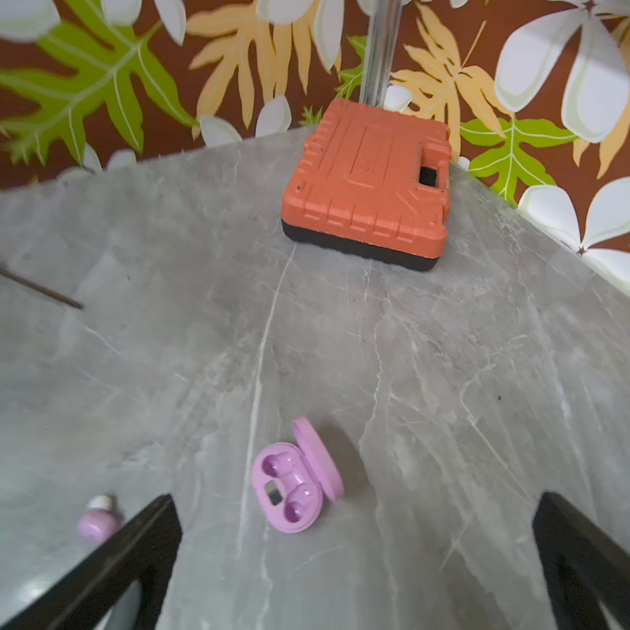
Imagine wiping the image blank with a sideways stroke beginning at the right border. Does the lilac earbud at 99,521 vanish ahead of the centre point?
no

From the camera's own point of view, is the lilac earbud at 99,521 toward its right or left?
left

